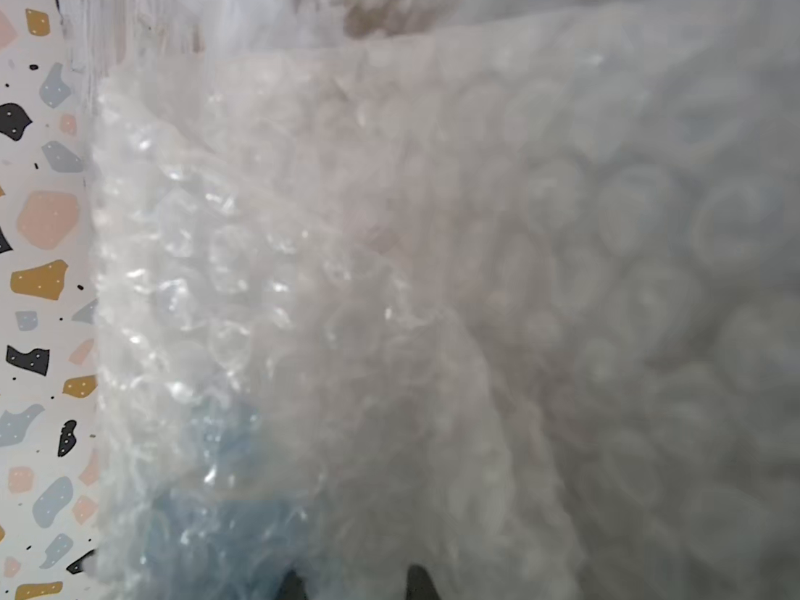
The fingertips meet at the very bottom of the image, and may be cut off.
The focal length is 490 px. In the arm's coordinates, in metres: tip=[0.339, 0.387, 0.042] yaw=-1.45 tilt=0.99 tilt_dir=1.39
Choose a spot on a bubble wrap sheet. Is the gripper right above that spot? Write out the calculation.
Bubble wrap sheet: at (580, 306)
Where the gripper would land: (441, 553)
Gap right in the image ≈ 0.027 m
Gap up in the image ≈ 0.055 m
Image right, in the arm's axes = (cos(yaw), sin(yaw)) = (cos(-1.45), sin(-1.45)) = (0.121, -0.993)
Image up, in the arm's axes = (-sin(yaw), cos(yaw)) = (0.993, 0.121)
Move = gap right × image right + gap up × image up = 0.027 × (0.121, -0.993) + 0.055 × (0.993, 0.121) = (0.058, -0.020) m
Goal = tip + move = (0.339, 0.387) + (0.058, -0.020) = (0.397, 0.367) m
Length of the move = √(0.058² + (-0.020)²) = 0.061 m
Lined up (within 0.02 m)? 0.061 ≥ 0.02, so no
